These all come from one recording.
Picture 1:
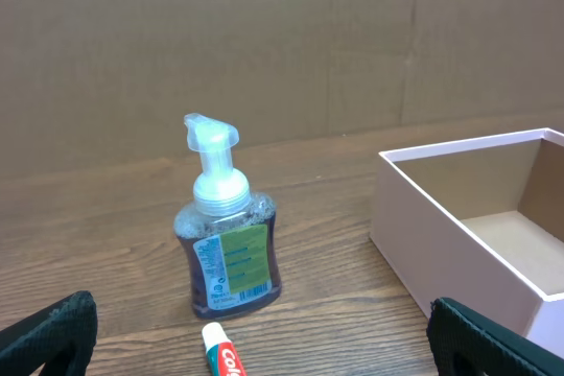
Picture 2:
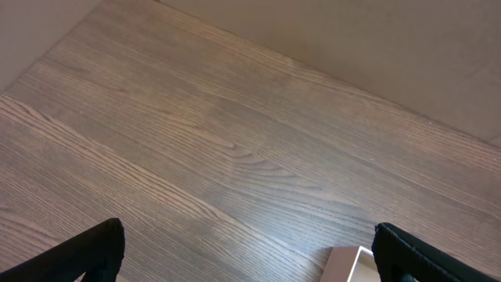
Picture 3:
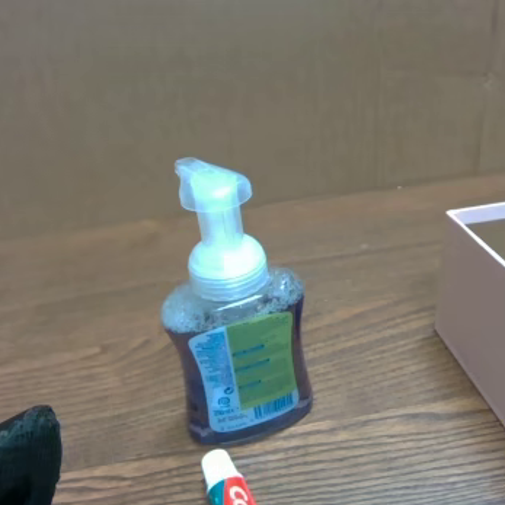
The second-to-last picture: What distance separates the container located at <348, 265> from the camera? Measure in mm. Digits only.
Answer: 346
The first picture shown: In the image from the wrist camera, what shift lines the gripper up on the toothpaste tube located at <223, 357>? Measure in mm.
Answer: left by 30, down by 145
